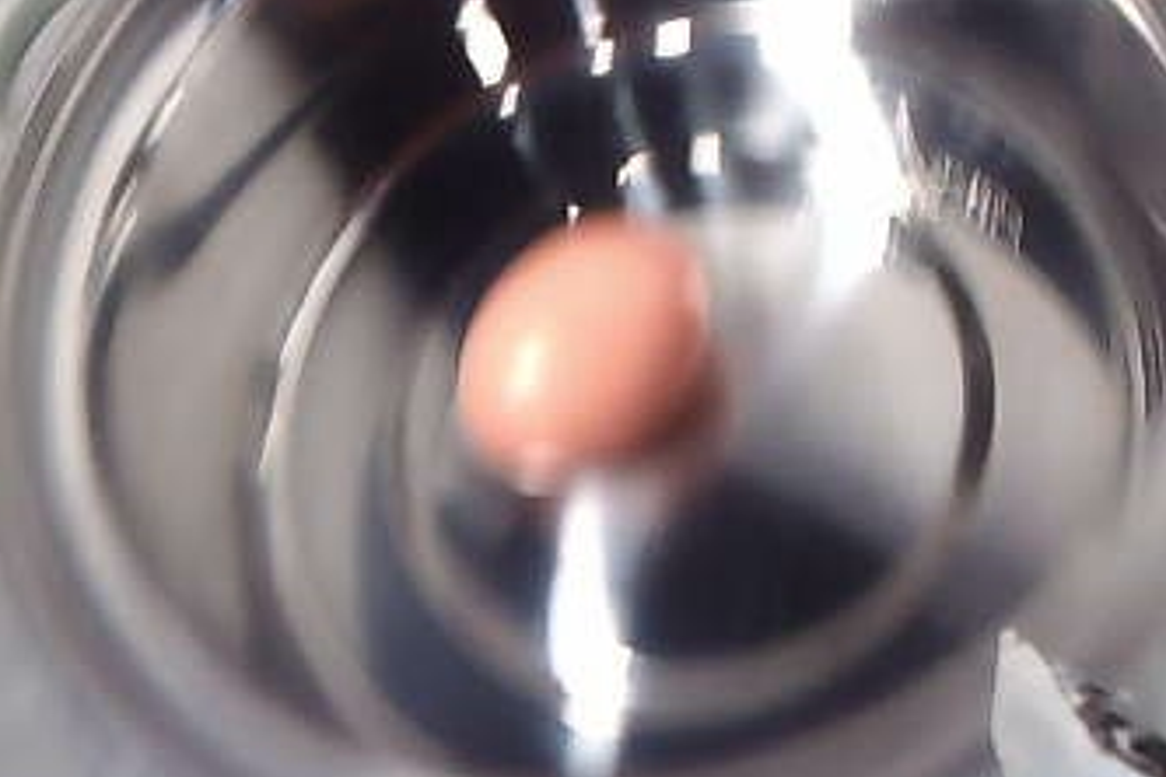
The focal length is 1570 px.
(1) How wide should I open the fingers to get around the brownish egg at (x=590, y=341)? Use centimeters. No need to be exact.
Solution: Around 5 centimeters, I'd say.
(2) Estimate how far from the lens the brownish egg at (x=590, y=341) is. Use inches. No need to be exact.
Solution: 12 inches or so.
